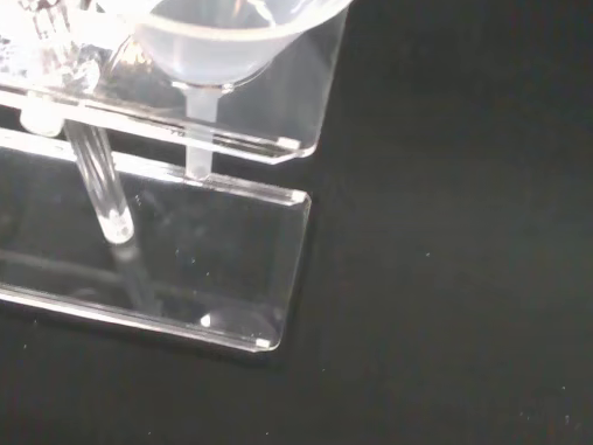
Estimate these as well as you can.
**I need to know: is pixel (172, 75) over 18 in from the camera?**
no

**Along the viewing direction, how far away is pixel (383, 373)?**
Depth: 14.4 in.

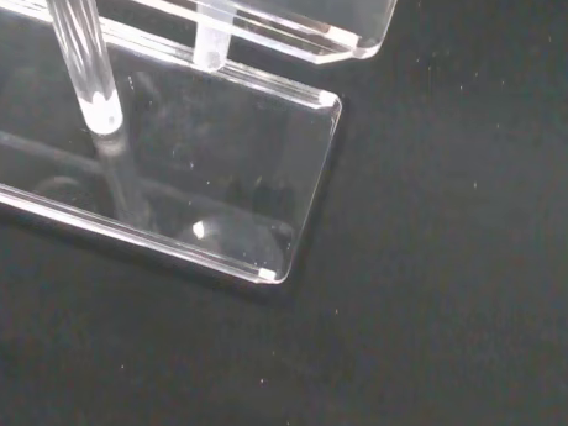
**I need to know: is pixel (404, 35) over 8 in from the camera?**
yes

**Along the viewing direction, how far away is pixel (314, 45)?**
Depth: 6.5 in.

